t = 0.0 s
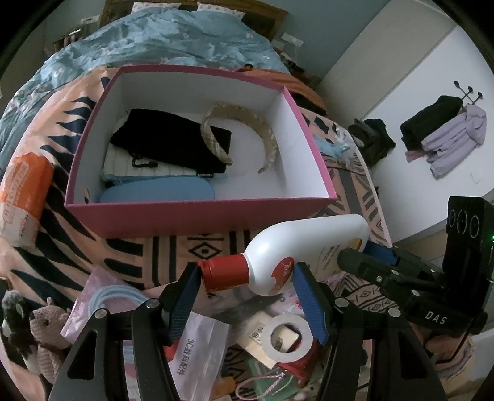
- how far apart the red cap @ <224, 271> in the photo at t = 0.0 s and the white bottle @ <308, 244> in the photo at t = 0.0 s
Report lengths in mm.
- Roughly 58 mm.
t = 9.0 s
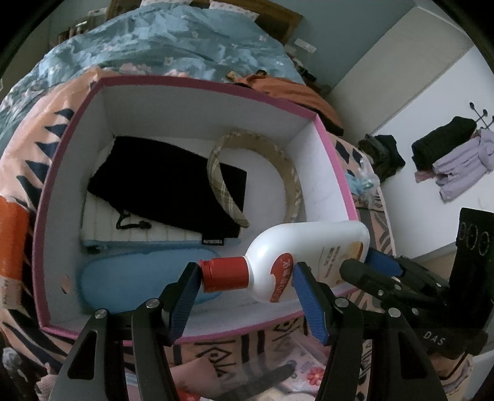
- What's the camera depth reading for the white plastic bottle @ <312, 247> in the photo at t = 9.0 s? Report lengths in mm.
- Roughly 123 mm.
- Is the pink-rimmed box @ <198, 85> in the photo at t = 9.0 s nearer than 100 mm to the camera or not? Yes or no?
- No.
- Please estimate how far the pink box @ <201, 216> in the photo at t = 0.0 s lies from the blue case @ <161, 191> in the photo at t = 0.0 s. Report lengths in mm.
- Roughly 70 mm.
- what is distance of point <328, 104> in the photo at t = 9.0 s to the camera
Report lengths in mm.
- Roughly 646 mm.
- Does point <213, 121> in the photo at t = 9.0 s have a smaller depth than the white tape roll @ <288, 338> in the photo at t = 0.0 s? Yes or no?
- No.
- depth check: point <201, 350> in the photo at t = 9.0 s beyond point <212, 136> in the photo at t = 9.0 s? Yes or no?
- No.
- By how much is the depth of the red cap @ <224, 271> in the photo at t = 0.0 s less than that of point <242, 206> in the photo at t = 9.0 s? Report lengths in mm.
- 118 mm.
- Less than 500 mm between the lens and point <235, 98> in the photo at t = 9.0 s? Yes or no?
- Yes.
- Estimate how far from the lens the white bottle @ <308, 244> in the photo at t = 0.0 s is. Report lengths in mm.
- Roughly 121 mm.
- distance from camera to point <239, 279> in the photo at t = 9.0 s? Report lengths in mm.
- Roughly 114 mm.
